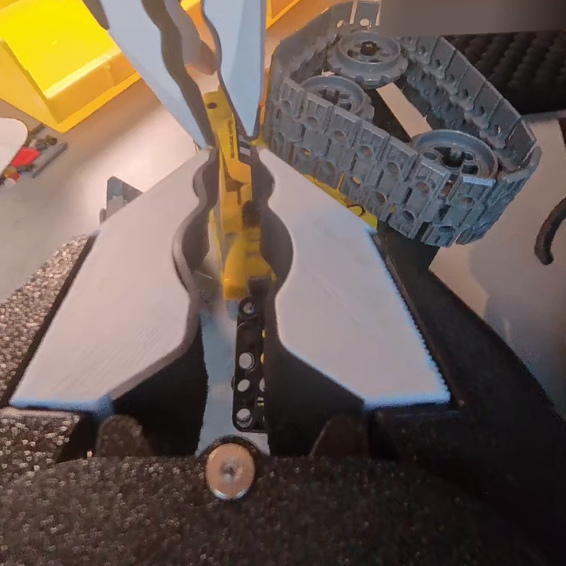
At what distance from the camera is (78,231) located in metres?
0.31

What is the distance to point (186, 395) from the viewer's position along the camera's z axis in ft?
0.25

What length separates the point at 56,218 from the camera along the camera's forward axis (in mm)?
314

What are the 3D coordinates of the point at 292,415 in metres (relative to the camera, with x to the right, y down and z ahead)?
(0.001, 0.022, 0.085)

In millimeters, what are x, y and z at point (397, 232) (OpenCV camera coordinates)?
(46, -23, 182)

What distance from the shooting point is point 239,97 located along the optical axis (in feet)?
0.51

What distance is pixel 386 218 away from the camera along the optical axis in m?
0.17

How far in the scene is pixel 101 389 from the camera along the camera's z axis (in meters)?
0.07

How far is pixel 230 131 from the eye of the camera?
0.17 metres

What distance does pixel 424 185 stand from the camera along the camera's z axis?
0.15 meters

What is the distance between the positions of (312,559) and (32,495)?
1.26 inches

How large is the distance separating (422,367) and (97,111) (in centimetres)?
39.9

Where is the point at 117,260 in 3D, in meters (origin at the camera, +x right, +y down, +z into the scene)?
(-0.034, -0.005, 0.087)

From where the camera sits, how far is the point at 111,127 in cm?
36.3
